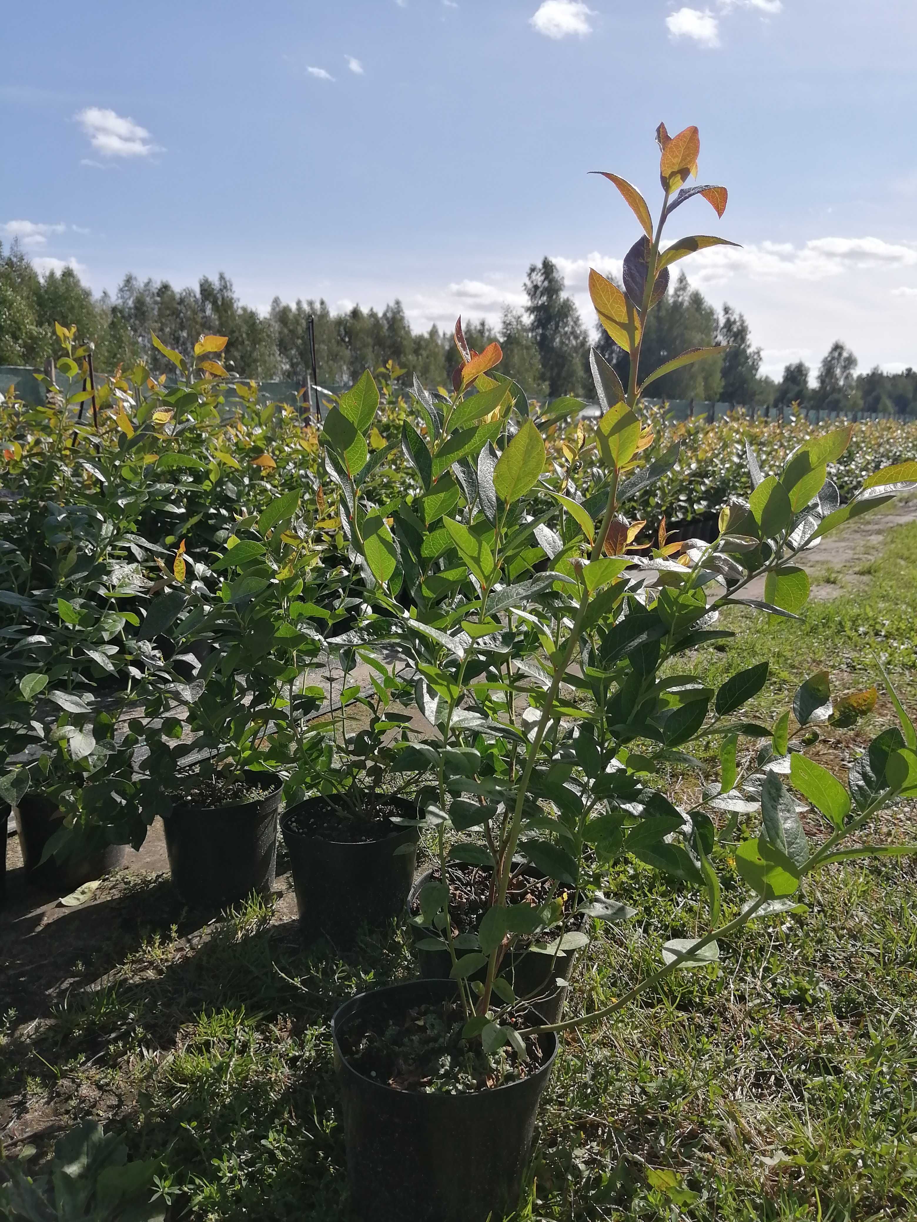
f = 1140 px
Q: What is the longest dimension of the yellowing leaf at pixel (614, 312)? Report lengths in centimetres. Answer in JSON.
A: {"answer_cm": 6.4}
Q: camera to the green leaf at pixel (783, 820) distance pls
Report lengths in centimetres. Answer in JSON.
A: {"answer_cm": 80.2}
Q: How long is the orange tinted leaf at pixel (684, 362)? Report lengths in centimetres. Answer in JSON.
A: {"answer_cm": 7.2}
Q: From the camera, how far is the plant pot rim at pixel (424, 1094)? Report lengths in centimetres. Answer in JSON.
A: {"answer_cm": 91.8}
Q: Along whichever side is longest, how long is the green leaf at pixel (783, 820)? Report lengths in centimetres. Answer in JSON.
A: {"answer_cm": 6.9}
